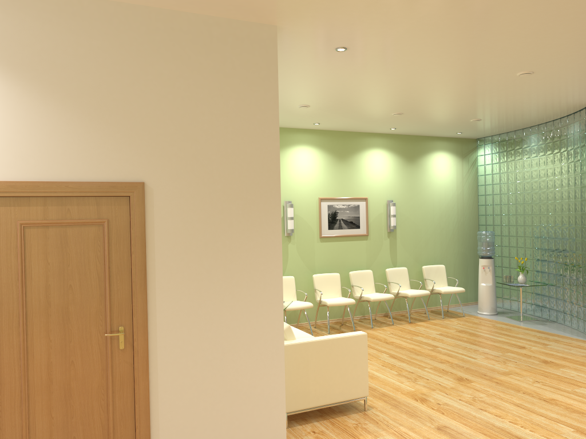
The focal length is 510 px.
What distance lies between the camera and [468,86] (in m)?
6.00

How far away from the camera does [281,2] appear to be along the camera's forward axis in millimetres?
3530

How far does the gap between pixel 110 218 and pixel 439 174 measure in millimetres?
7673

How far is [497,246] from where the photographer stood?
32.3ft

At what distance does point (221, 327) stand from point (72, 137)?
1.68 meters

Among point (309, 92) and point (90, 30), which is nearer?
point (90, 30)

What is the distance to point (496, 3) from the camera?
3.62 meters

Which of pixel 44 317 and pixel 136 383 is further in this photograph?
pixel 136 383

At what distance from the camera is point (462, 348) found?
22.7 feet

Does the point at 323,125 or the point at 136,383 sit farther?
the point at 323,125

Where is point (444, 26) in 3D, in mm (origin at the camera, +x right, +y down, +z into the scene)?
(1205, -1542, 4039)

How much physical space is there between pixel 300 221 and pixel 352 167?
1.42 meters

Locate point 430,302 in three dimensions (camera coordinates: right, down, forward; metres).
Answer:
(2.64, 1.59, 9.76)

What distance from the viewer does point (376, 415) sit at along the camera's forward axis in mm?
4697

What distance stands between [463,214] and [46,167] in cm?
848

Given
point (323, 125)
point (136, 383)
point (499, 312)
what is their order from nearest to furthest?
point (136, 383) → point (323, 125) → point (499, 312)

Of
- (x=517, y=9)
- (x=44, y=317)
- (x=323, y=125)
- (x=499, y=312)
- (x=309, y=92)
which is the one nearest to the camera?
(x=44, y=317)

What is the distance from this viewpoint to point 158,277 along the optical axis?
356cm

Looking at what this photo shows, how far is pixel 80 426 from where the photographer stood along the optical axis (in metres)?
3.35

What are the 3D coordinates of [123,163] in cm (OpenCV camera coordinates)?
(-116, -38, 346)

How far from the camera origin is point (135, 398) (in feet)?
11.4

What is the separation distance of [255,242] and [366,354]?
1742 mm

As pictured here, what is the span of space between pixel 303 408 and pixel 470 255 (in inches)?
265
